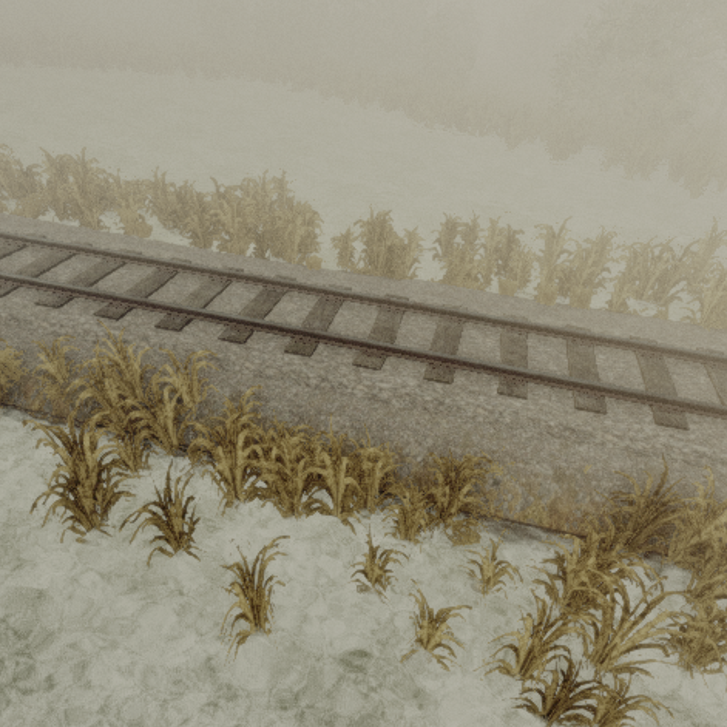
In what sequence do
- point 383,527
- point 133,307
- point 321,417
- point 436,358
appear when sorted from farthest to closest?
1. point 133,307
2. point 436,358
3. point 321,417
4. point 383,527

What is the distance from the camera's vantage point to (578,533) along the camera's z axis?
667 cm

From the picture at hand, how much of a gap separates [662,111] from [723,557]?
22312mm

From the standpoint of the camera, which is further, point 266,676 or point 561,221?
point 561,221

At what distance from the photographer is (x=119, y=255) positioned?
10.9 meters

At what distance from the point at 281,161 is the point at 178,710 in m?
20.6

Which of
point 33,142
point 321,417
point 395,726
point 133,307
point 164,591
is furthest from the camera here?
point 33,142

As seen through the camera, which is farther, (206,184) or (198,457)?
(206,184)

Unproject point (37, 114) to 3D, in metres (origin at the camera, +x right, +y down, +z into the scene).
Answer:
(-16.67, -12.85, 26.13)

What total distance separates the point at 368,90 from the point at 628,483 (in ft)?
98.5

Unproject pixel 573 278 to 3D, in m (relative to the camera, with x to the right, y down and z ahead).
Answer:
(5.03, -2.04, 11.46)

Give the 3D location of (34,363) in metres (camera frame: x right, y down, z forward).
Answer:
(-5.41, -0.02, 8.51)

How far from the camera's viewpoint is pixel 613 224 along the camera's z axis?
1687 centimetres

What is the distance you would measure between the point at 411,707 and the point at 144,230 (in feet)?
39.3

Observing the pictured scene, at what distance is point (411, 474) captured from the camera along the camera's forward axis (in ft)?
23.4

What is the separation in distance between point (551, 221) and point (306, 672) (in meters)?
15.9

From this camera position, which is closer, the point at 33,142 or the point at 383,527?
the point at 383,527

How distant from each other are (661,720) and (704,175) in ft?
64.0

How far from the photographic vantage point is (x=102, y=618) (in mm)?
6140

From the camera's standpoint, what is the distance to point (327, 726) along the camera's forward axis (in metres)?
5.29

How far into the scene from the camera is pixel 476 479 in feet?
21.1

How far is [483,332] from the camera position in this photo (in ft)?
30.6
